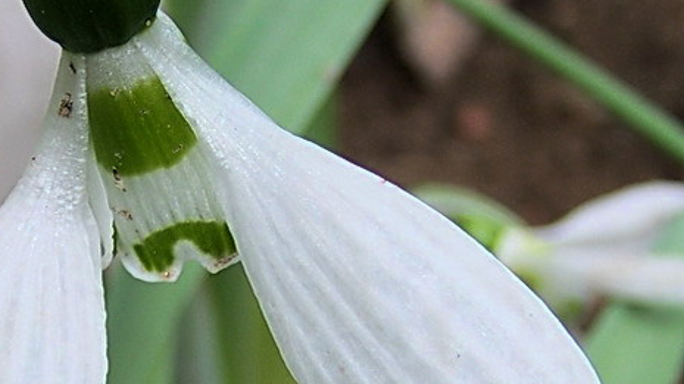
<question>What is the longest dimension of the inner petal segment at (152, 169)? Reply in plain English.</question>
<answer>10 millimetres or so.</answer>
